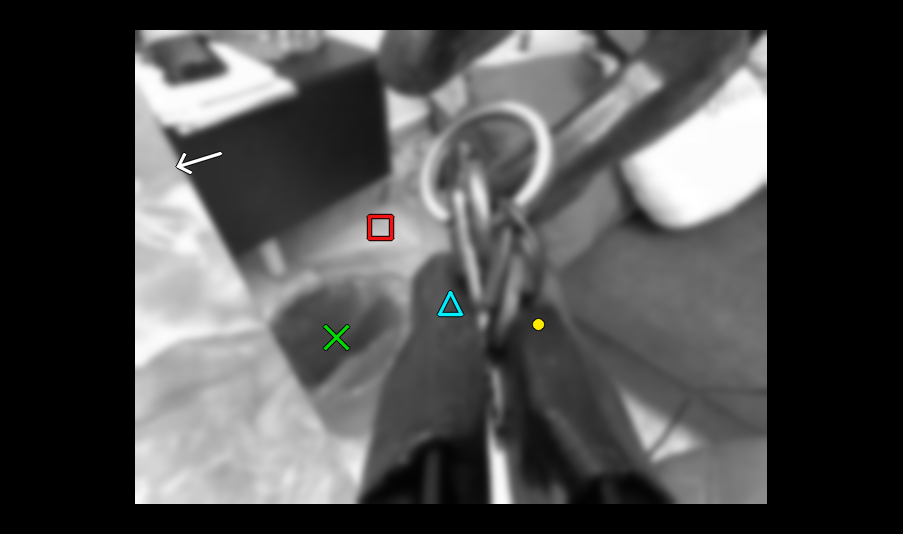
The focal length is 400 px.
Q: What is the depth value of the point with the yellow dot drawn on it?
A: 2.8in or so.
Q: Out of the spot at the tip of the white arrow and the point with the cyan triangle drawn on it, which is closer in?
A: The point with the cyan triangle drawn on it is closer.
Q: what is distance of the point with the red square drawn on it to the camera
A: It's about 50.6in away.
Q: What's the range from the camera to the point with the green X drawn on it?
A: Depth: 32.9in.
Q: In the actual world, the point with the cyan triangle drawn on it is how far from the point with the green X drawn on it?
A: About 32.0in.
